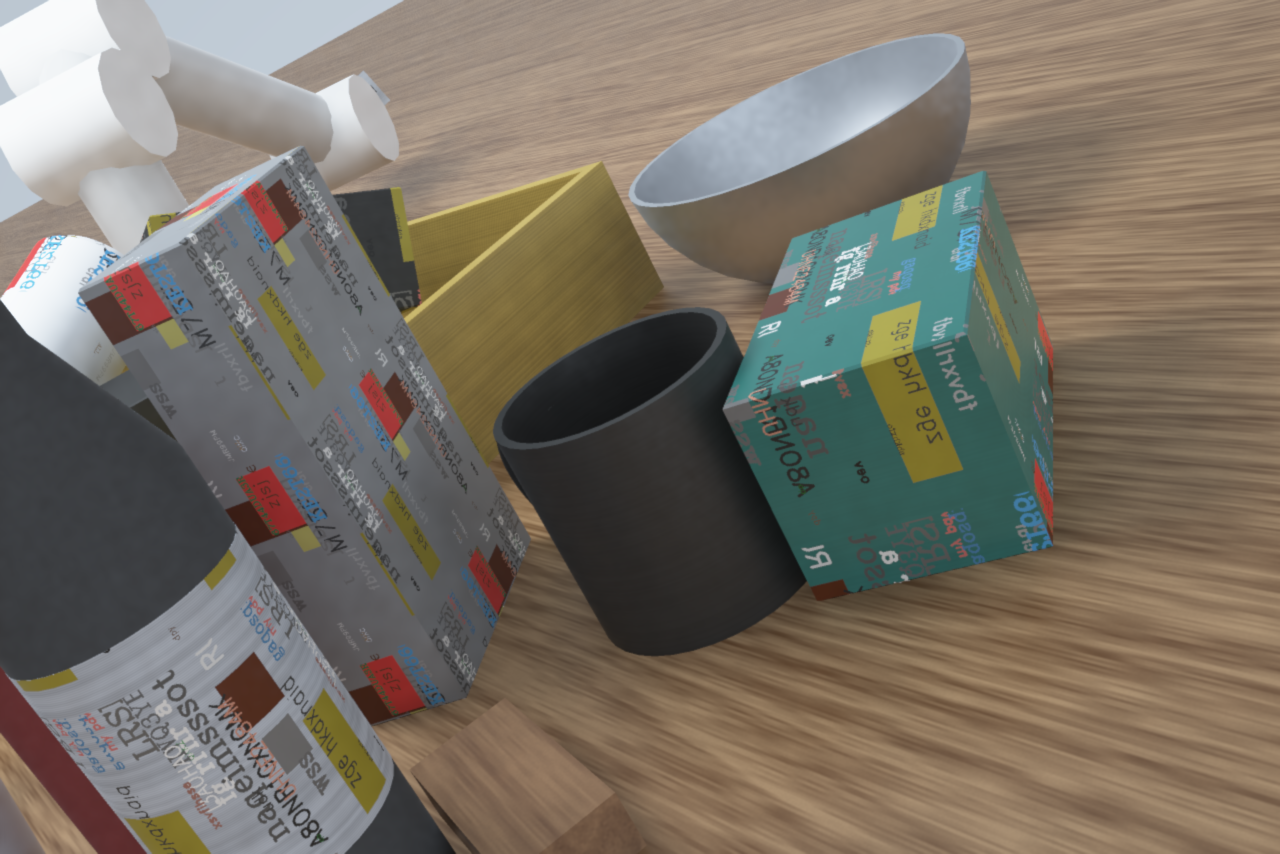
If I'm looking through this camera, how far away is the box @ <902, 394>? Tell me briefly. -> I'd estimate 37 cm.
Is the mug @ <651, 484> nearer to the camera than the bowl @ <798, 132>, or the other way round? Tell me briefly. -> The nearer one is the mug.
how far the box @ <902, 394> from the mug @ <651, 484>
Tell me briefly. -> My estimate is 8 cm.
